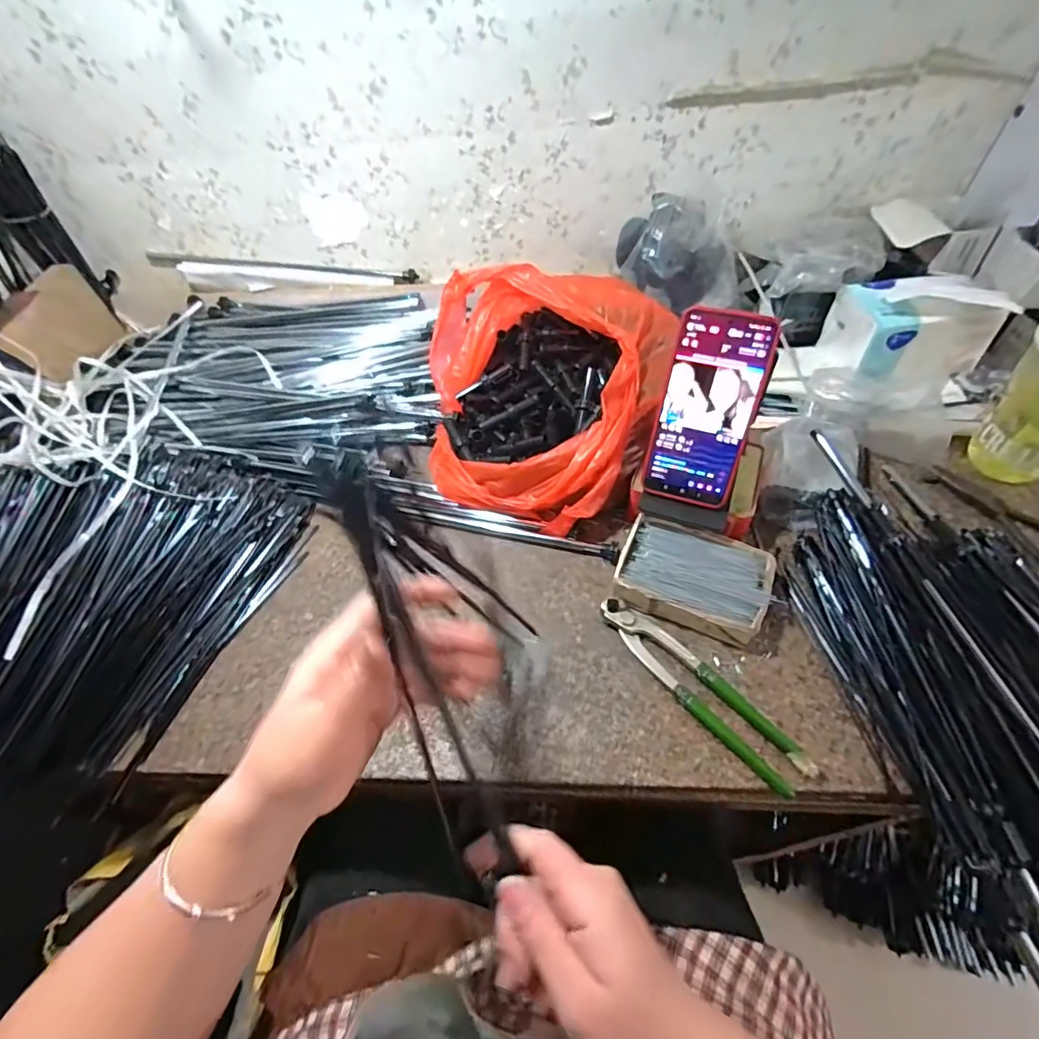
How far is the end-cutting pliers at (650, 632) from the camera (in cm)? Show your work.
Opposite edges: (612, 597), (805, 777)
Actual size parallel to the image plane ≈ 22.1 cm
Size in the image = sqrt((805 - 612)^2 + (777 - 597)^2) = 264 px
Focal length ≈ 520 px
Depth = focal length * actual size / size in the image = 520 * 22.1 / 264 = 43.5 cm
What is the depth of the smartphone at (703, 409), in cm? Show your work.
Opposite edges: (736, 311), (685, 504)
Actual size parallel to the image plane ≈ 17.4 cm
Size in the image = sqrt((736 - 685)^2 + (504 - 311)^2) = 200 px
Depth = focal length * actual size / size in the image = 520 * 17.4 / 200 = 45.2 cm
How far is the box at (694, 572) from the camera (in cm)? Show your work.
Opposite edges: (620, 550), (768, 605)
Actual size parallel to the image plane ≈ 14.6 cm
Size in the image = sqrt((768 - 620)^2 + (605 - 550)^2) = 158 px
Depth = focal length * actual size / size in the image = 520 * 14.6 / 158 = 48.1 cm
